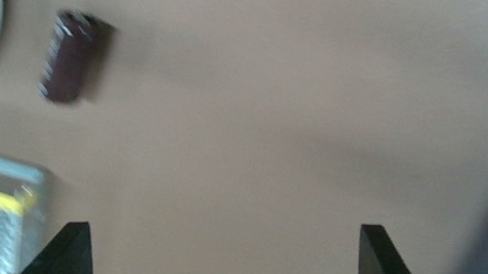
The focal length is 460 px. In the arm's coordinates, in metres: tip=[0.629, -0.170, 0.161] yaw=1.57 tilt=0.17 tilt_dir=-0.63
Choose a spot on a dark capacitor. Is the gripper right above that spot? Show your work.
Dark capacitor: pixel (68, 55)
Spot straight below the gripper: (262, 111)
Gap right in the picture ≈ -0.127 m
Gap up in the picture ≈ 0.046 m
Picture right, in the arm's axes = (cos(yaw), sin(yaw)) = (cos(1.57), sin(1.57)) = (0.001, 1.000)
Picture up, in the arm's axes = (-sin(yaw), cos(yaw)) = (-1.000, 0.001)
Move = gap right * picture right + gap up * picture up = -0.127 * (0.001, 1.000) + 0.046 * (-1.000, 0.001) = (-0.046, -0.127) m
Target = tip + move = (0.629, -0.170) + (-0.046, -0.127) = (0.583, -0.297) m
Length of the move = sqrt((-0.046)^2 + (-0.127)^2) = 0.135 m
Lined up (within 0.02 m)? 0.135 >= 0.02, so no
